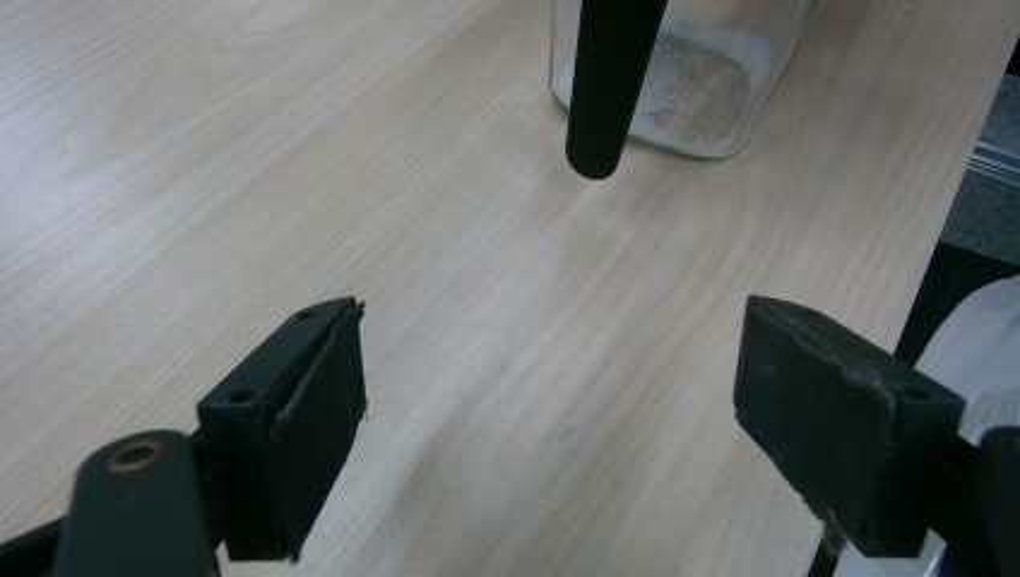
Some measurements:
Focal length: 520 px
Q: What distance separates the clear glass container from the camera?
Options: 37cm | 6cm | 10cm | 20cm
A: 20cm
